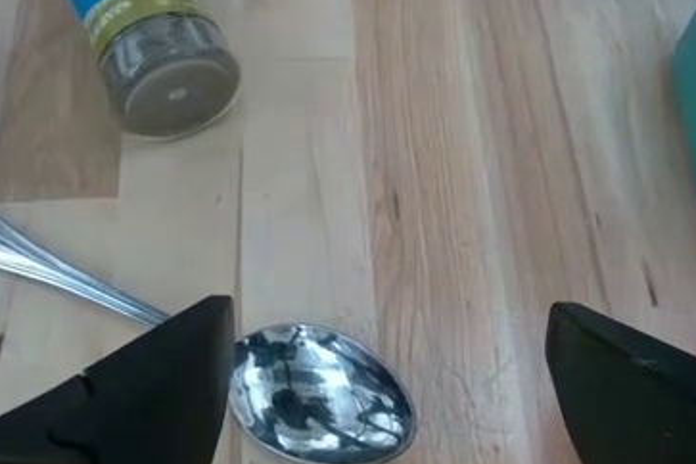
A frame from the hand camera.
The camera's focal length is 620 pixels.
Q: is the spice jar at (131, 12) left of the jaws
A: yes
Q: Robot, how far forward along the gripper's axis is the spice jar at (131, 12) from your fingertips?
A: About 0.107 metres, forward only.
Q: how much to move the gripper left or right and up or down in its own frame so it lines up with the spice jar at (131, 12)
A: Move the gripper 0.075 metres left and 0.048 metres up.
